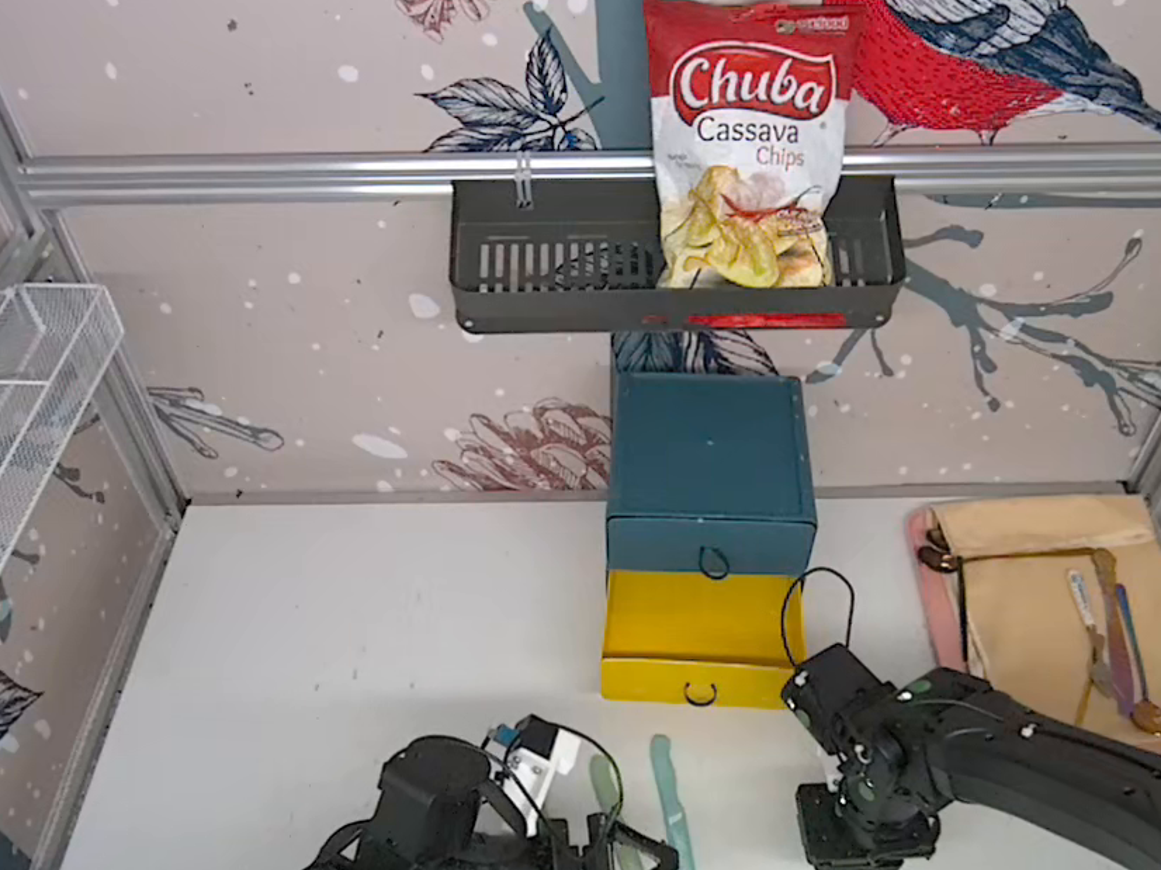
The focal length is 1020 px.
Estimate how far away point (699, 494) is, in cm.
92.2
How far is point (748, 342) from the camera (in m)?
1.15
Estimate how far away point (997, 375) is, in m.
1.19
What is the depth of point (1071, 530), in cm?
117.4
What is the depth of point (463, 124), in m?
0.95
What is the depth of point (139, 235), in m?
1.03
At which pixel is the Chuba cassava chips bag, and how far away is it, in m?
(751, 101), 0.834 m
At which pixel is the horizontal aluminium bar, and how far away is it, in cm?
(37, 160), 94.4 cm
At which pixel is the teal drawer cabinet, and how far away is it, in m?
(716, 472), 0.945 m
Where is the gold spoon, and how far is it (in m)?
(1153, 717), 1.007 m
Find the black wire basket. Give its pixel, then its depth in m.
(536, 253), 0.958 m
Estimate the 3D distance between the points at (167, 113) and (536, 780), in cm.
69.0
